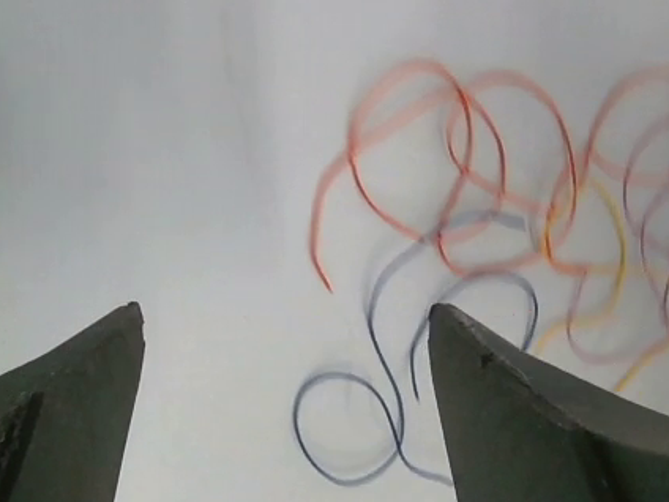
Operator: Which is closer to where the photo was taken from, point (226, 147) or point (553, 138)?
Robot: point (226, 147)
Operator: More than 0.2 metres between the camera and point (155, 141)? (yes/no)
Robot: yes
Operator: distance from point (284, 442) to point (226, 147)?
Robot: about 0.16 metres
